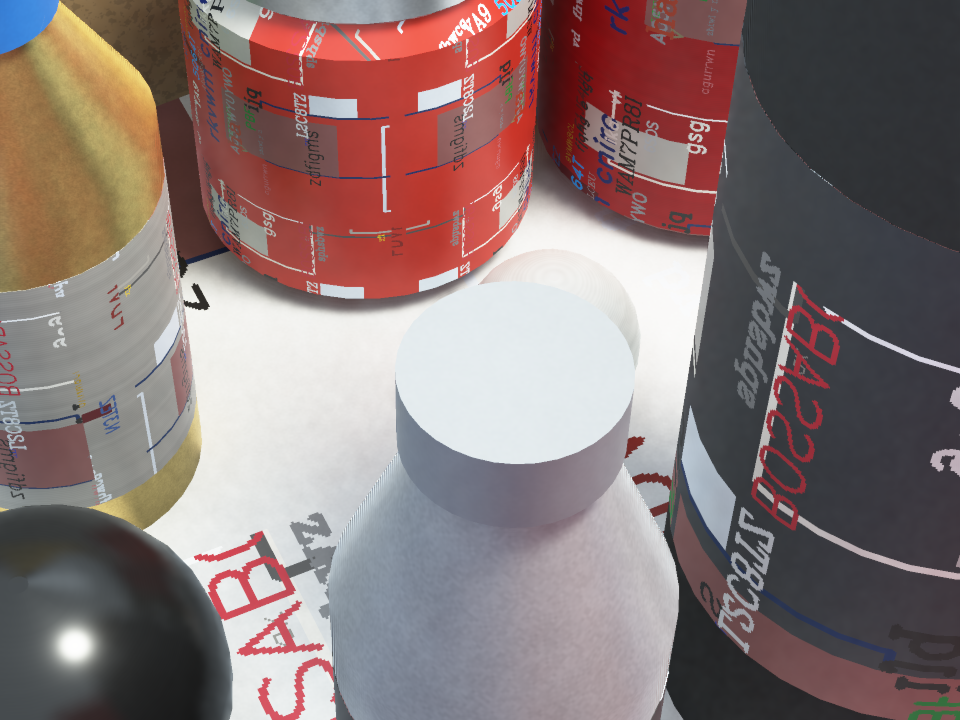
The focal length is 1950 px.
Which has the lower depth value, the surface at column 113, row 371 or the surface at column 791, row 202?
Pretty sure it's the surface at column 791, row 202.
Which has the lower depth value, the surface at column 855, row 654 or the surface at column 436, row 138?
Pretty sure it's the surface at column 855, row 654.
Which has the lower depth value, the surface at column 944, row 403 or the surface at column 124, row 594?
Pretty sure it's the surface at column 944, row 403.
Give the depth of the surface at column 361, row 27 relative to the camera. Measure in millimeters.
Roughly 399 millimetres.
